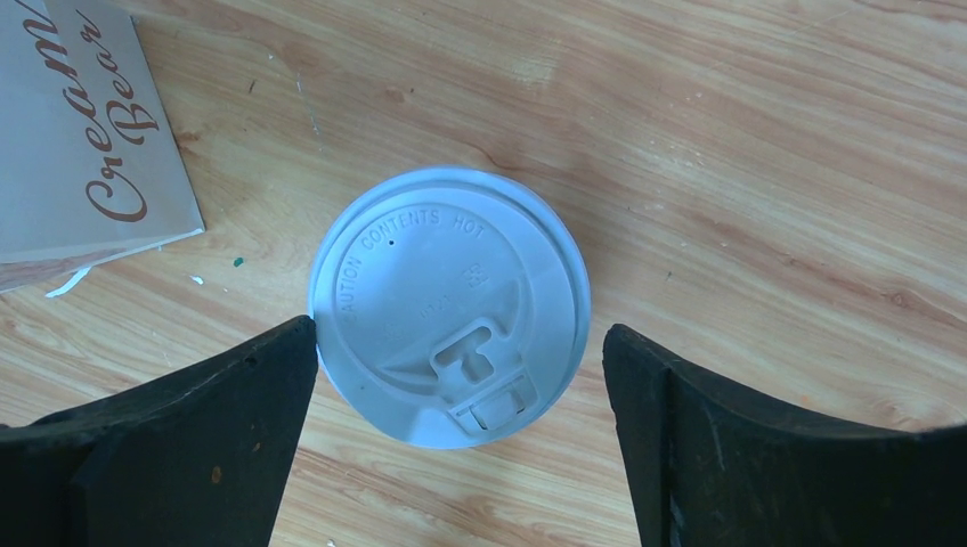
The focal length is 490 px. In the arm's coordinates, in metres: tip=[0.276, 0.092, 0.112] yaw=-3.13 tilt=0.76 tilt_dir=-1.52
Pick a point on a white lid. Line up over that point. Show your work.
White lid: at (452, 290)
Where the gripper would land: (459, 329)
Error right in the picture: about -0.001 m
Error up in the picture: about 0.014 m
Picture right, in the arm's axes = (cos(yaw), sin(yaw)) = (cos(-3.13), sin(-3.13)) = (-1.000, -0.012)
Picture up, in the arm's axes = (-sin(yaw), cos(yaw)) = (0.012, -1.000)
Move = error right * picture right + error up * picture up = -0.001 * (-1.000, -0.012) + 0.014 * (0.012, -1.000) = (0.001, -0.014) m
New position = tip + move = (0.276, 0.092) + (0.001, -0.014) = (0.277, 0.078) m
Length of the move = sqrt(0.001^2 + (-0.014)^2) = 0.014 m
Lined up to begin with (within 0.02 m)? 0.014 < 0.02, so yes
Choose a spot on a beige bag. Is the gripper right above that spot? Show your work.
Beige bag: at (98, 204)
Where the gripper would land: (459, 329)
Error right in the picture: about -0.143 m
Error up in the picture: about 0.040 m
Picture right, in the arm's axes = (cos(yaw), sin(yaw)) = (cos(-3.13), sin(-3.13)) = (-1.000, -0.012)
Picture up, in the arm's axes = (-sin(yaw), cos(yaw)) = (0.012, -1.000)
Move = error right * picture right + error up * picture up = -0.143 * (-1.000, -0.012) + 0.040 * (0.012, -1.000) = (0.143, -0.038) m
New position = tip + move = (0.276, 0.092) + (0.143, -0.038) = (0.419, 0.054) m
Length of the move = sqrt(0.143^2 + (-0.038)^2) = 0.148 m
Lined up (within 0.02 m)? 0.148 >= 0.02, so no
